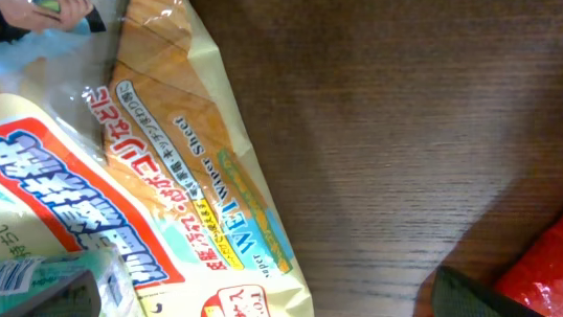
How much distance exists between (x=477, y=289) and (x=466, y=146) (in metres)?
0.062

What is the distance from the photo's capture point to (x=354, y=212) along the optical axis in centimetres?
14.1

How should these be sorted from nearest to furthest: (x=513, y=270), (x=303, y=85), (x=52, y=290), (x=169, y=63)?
1. (x=52, y=290)
2. (x=169, y=63)
3. (x=303, y=85)
4. (x=513, y=270)

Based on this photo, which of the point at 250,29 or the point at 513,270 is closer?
the point at 250,29

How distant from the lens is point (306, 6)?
0.111 meters

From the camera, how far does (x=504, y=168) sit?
5.01 inches

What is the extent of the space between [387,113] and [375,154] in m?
0.016

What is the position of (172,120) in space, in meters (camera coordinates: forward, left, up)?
(0.102, 0.033, 0.011)

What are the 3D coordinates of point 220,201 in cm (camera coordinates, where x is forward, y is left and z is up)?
(11.0, 2.0, -1.4)

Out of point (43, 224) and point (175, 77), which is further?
point (43, 224)

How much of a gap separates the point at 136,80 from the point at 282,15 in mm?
51

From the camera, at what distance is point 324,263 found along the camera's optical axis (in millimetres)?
154

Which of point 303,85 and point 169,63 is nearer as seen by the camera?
point 169,63

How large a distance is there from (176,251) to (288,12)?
9.3 centimetres

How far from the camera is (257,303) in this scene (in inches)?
5.33

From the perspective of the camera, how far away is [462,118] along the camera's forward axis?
121 millimetres

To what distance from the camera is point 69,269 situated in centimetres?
11.9

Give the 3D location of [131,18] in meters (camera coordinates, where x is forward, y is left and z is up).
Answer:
(0.090, 0.040, 0.038)

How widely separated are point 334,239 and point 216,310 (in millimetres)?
59

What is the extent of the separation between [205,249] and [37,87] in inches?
2.82

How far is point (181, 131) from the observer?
103 mm

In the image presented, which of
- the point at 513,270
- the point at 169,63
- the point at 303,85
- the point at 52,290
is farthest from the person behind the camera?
the point at 513,270

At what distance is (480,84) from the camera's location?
116mm
